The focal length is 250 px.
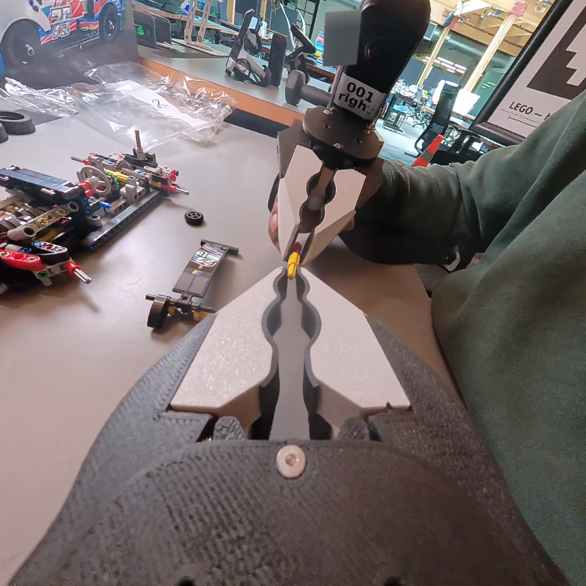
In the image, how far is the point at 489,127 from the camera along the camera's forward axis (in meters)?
0.537

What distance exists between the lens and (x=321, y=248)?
17.8 centimetres

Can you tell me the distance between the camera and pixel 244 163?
1.473ft

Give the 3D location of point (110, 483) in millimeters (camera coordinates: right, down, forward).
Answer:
(-37, 39, 50)

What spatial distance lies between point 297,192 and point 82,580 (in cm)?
19.1

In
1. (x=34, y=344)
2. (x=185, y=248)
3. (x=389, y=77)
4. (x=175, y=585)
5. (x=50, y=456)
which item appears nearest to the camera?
(x=175, y=585)

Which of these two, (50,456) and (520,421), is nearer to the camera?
(50,456)

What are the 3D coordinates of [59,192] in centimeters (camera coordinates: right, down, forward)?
(-17.8, -7.6, 18.7)

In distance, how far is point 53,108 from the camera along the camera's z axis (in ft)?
1.236

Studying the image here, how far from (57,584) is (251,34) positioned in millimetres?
904

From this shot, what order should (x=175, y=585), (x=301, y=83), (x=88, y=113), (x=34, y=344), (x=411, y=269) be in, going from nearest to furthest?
(x=175, y=585)
(x=34, y=344)
(x=411, y=269)
(x=88, y=113)
(x=301, y=83)

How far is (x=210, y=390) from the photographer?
6.8 centimetres

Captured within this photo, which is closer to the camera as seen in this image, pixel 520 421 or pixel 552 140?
pixel 520 421

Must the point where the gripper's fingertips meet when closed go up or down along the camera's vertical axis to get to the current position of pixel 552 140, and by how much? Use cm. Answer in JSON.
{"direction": "up", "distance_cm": 15.2}

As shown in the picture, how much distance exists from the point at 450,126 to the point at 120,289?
4114 millimetres

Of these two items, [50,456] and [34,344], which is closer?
[50,456]

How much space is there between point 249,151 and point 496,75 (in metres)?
6.623

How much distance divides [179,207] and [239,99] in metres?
0.418

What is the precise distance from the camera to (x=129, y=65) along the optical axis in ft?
1.544

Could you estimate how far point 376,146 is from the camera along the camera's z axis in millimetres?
218

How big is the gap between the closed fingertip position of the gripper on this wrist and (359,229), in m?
0.234

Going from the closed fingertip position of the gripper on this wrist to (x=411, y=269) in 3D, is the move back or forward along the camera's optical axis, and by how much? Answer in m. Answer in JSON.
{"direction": "forward", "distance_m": 0.195}

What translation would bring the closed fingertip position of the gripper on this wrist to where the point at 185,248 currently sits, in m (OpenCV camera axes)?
(-0.112, -0.032, 0.102)

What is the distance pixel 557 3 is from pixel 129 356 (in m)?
0.832

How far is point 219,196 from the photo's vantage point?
0.345 meters

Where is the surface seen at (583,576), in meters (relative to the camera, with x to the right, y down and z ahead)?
(0.156, 0.152, 0.132)

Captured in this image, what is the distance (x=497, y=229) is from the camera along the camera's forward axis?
0.341 metres
